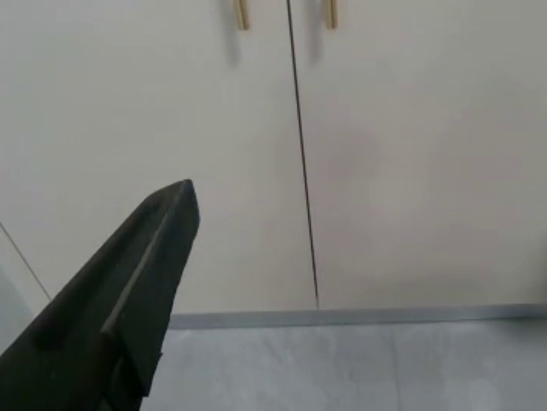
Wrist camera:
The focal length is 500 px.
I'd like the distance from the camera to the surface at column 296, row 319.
31.9 inches.
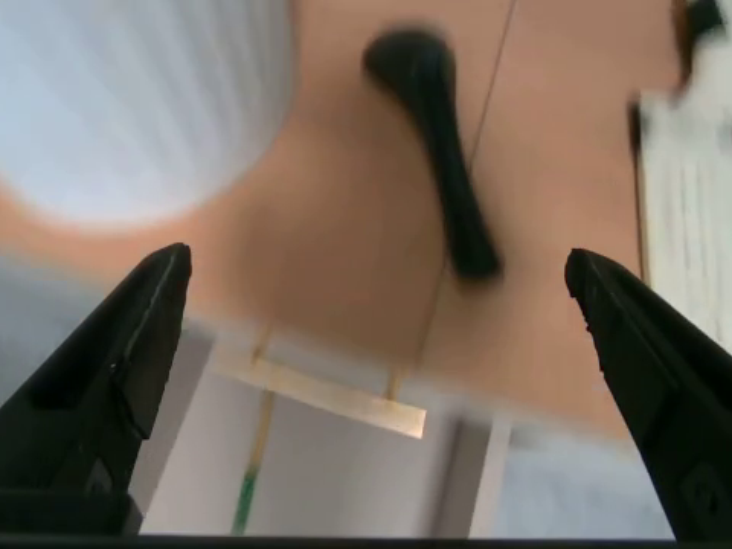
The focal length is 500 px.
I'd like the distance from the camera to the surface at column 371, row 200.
9.1 inches.
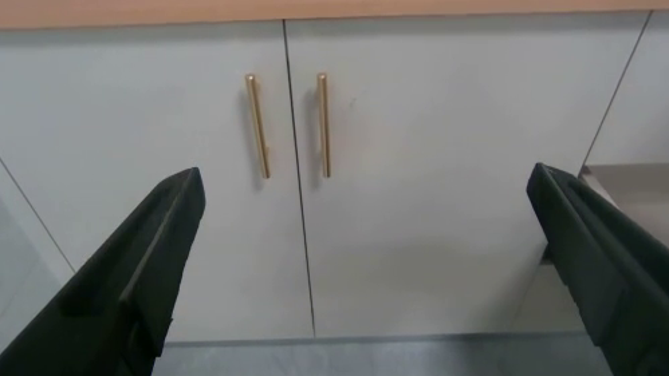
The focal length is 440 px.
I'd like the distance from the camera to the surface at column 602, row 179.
27.6 inches.
